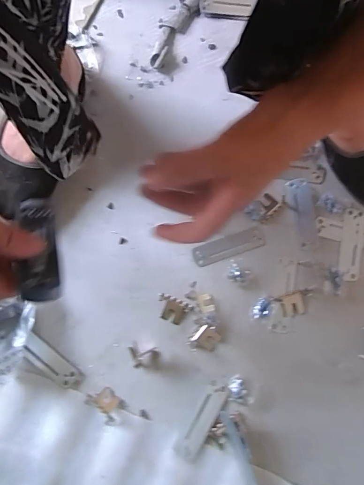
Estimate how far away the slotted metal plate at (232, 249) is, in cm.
46.4
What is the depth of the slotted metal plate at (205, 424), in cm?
41.5
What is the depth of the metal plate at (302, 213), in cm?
46.5
